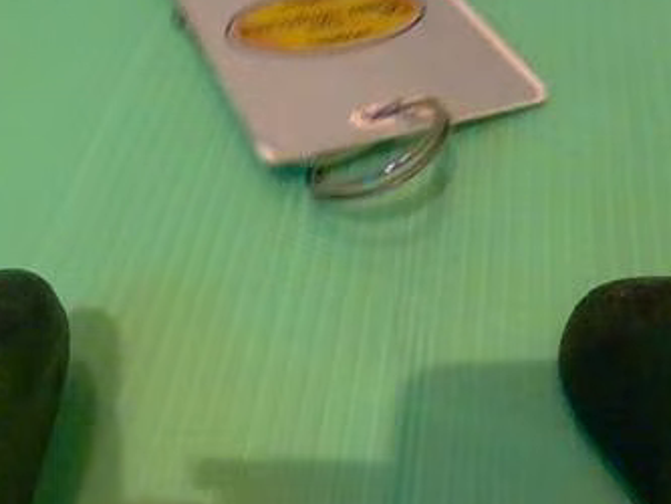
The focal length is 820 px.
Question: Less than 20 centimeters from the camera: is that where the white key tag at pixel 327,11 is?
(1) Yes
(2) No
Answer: (1) Yes

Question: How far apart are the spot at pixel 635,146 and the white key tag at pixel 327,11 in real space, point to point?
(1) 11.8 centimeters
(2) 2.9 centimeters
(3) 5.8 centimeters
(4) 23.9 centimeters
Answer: (3) 5.8 centimeters

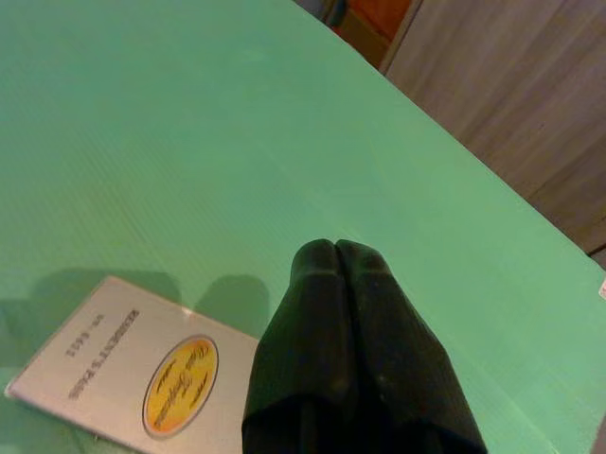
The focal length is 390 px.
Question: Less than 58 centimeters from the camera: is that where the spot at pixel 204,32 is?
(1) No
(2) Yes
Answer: (2) Yes

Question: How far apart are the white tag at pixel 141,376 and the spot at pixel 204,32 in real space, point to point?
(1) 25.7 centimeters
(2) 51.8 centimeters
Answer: (1) 25.7 centimeters

